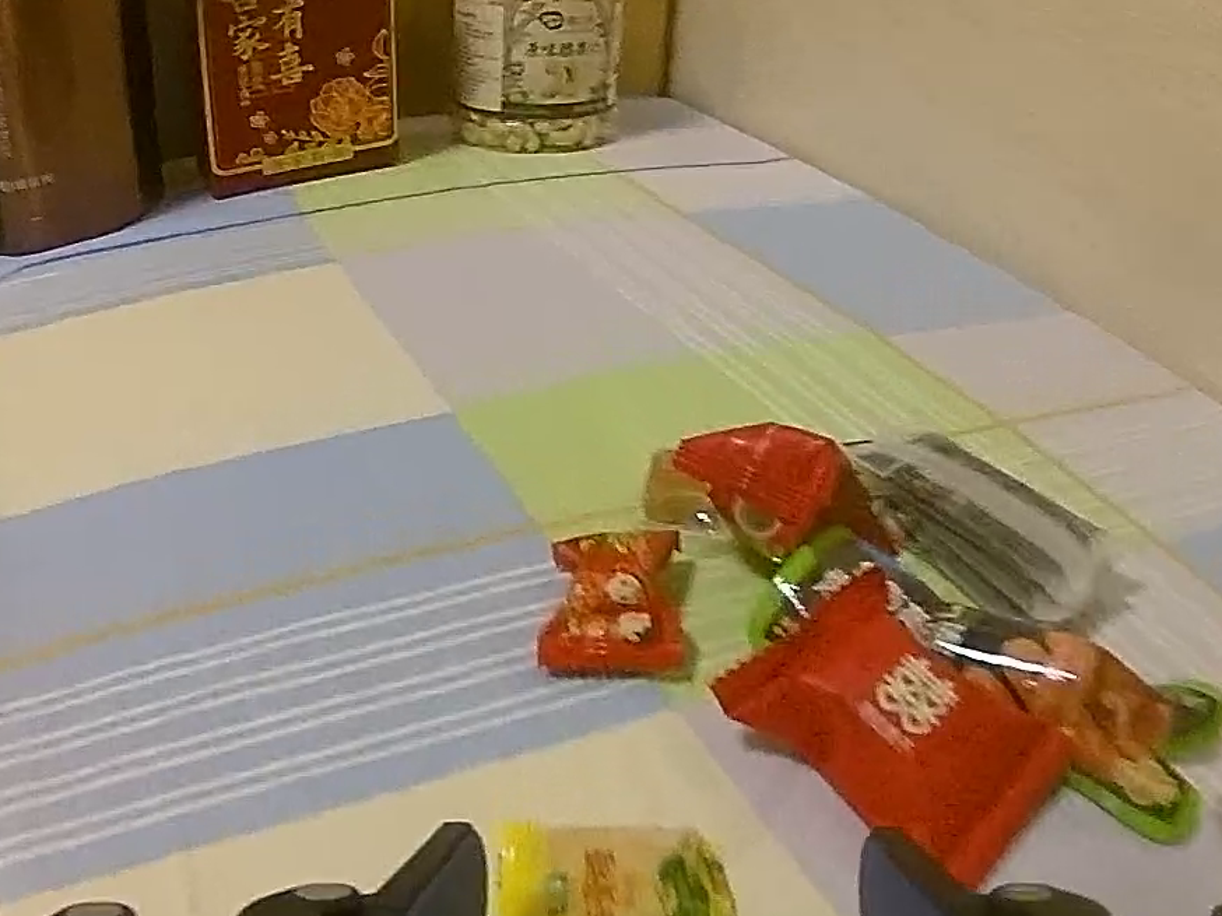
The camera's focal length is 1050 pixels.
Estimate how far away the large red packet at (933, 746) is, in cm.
22.4
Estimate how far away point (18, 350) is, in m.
0.36
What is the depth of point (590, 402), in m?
0.34
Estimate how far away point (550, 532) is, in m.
0.29
